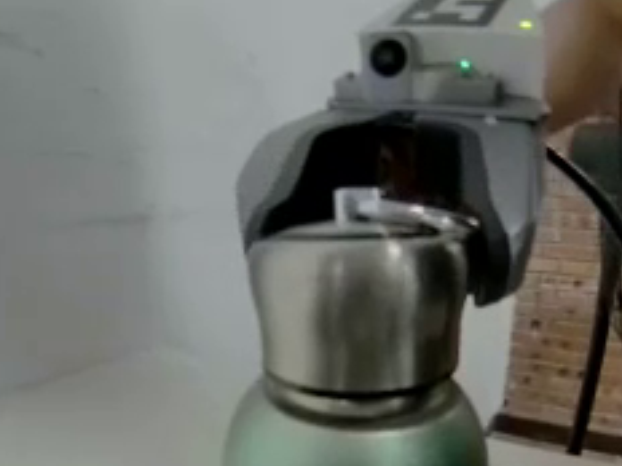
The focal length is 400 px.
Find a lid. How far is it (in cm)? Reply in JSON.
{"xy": [357, 303], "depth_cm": 8.9}
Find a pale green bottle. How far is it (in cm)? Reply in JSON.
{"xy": [357, 448], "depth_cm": 9.0}
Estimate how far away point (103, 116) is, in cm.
31.9
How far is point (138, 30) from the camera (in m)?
0.329
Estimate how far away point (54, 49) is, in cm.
26.7
